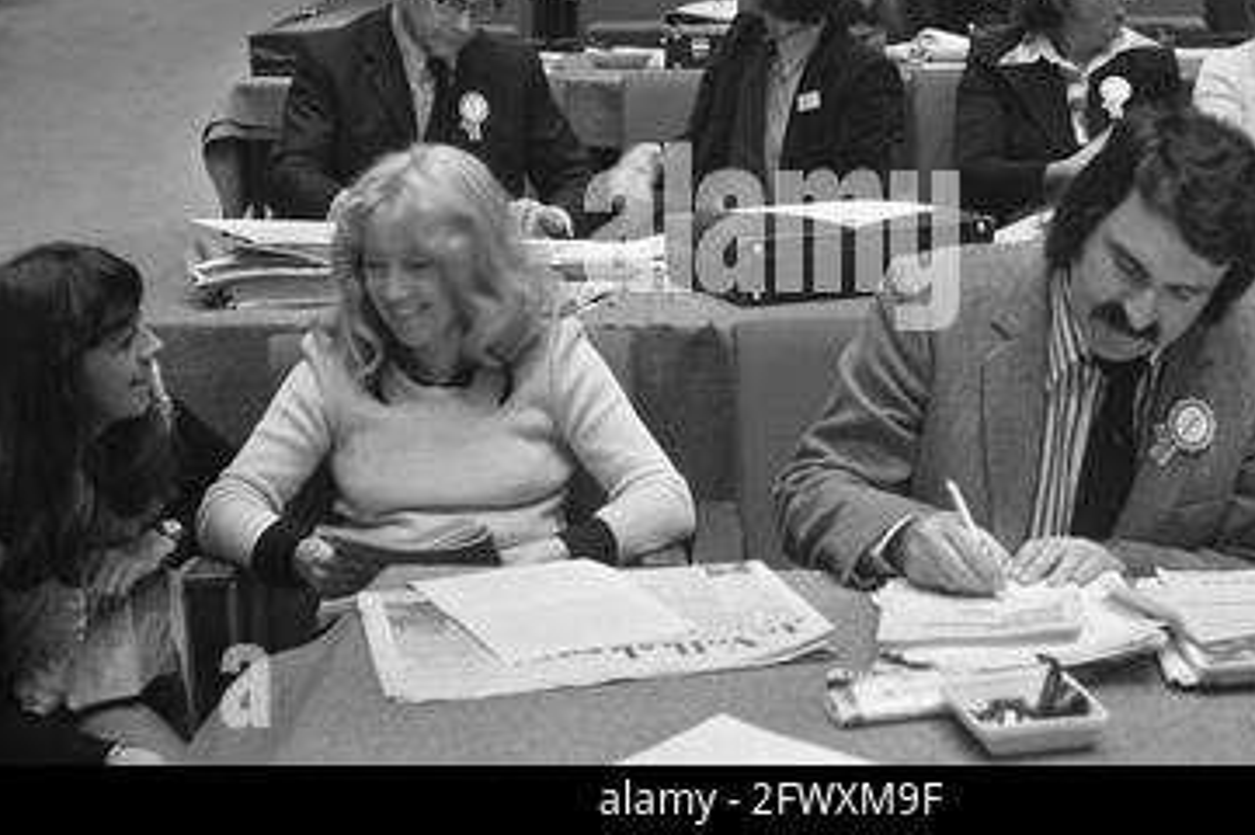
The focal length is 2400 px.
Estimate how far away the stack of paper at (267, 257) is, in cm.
358.6
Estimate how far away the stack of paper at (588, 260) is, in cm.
380.7
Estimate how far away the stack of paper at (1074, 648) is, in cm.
216.8
